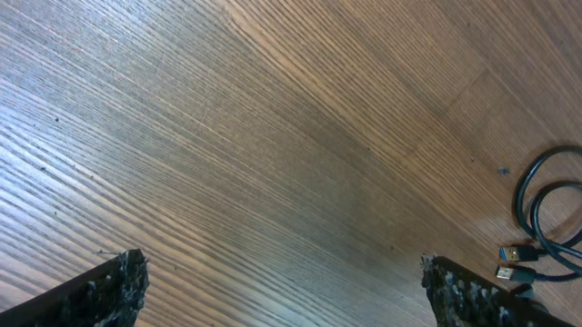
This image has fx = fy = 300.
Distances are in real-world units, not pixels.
[INFO] the point at x=526, y=50 distance from the point at x=269, y=65: 19.4 cm
[INFO] farther object (the point at x=87, y=199 | the point at x=526, y=50): The point at x=526, y=50
[INFO] camera range to the point at x=415, y=41: 20.0 cm
[INFO] depth to the point at x=519, y=198: 25.7 cm
[INFO] the point at x=44, y=278 depth value: 19.7 cm
